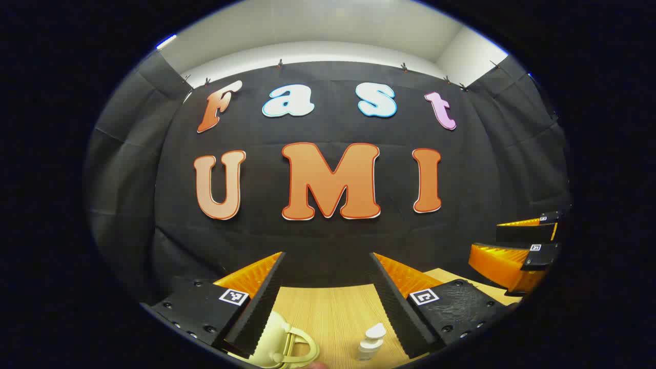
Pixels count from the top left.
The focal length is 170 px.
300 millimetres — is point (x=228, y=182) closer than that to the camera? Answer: nope
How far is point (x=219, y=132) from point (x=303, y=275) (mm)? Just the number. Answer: 871
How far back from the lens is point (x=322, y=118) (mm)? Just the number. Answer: 654
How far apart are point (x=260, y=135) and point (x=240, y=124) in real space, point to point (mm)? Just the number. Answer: 141
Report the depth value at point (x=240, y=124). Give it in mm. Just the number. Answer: 647
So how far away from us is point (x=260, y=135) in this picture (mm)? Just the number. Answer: 647
